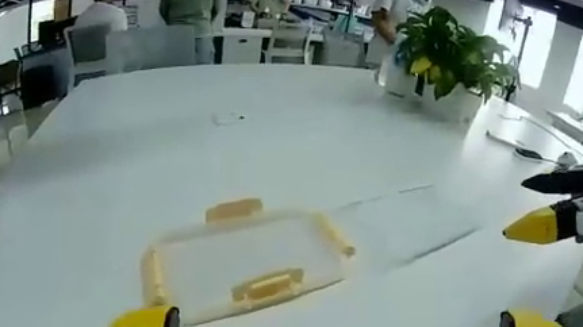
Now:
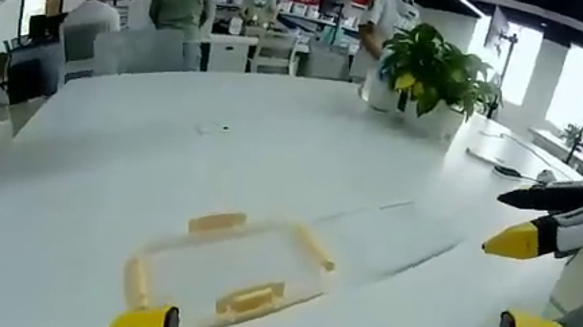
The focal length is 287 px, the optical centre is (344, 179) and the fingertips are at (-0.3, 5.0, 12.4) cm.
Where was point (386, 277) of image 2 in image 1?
[406, 263]
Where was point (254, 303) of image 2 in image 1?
[272, 290]
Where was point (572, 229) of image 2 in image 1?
out of view
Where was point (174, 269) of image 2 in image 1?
[191, 259]
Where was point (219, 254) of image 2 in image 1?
[237, 243]
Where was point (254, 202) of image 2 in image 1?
[272, 190]
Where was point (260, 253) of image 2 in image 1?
[278, 240]
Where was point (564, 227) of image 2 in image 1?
out of view
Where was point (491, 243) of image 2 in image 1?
[512, 229]
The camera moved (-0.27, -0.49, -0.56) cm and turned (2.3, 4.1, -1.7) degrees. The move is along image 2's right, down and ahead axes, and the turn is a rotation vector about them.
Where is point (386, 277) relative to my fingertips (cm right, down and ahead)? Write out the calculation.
Match in image 1: (406, 263)
Lens distortion: small
With the camera's turn undone = (406, 263) rotated by (-2.3, -4.1, 1.7) degrees = (383, 276)
Shift in x = 383 - 386 = -3 px, too small to triangulate
Depth ≈ 29.9 cm
Right of the camera ≈ 4.6 cm
Down from the camera ≈ 10.8 cm
From the fingertips = (right, down, depth) - fingertips = (4.6, 10.8, 29.9) - (-0.3, 5.0, 12.4) = (4.9, 5.8, 17.5) cm
Would the fingertips close on that exact spot? no
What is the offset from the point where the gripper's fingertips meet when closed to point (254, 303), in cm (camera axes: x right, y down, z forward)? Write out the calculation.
Match in image 1: (272, 290)
Lens distortion: too large to triangulate
Depth ≈ 21.1 cm
Right of the camera ≈ -7.3 cm
Down from the camera ≈ 10.1 cm
From the fingertips = (right, down, depth) - fingertips = (-7.3, 10.1, 21.1) - (-0.3, 5.0, 12.4) = (-7.0, 5.1, 8.7) cm
Would the fingertips close on that exact spot? no
